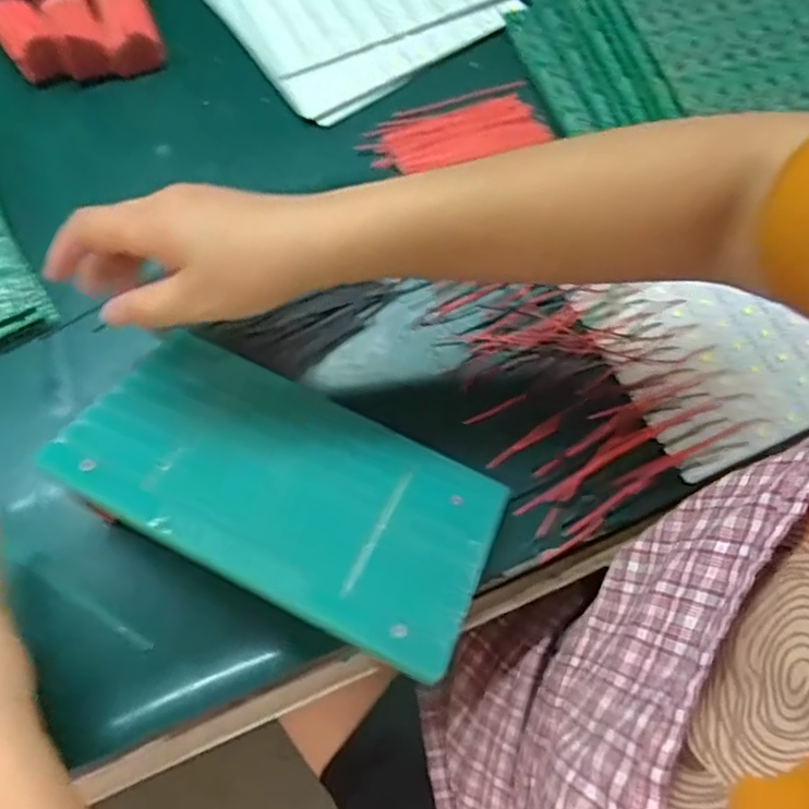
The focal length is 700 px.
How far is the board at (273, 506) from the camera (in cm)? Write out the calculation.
Opposite edges: (64, 425), (461, 631)
Actual size ≈ 25.5 cm
Apparent size = sqrt((461 - 64)^2 + (631 - 425)^2) = 447 px
Distance from the camera = focal length * actual size / apparent size = 700 * 25.5 / 447 = 39.9 cm
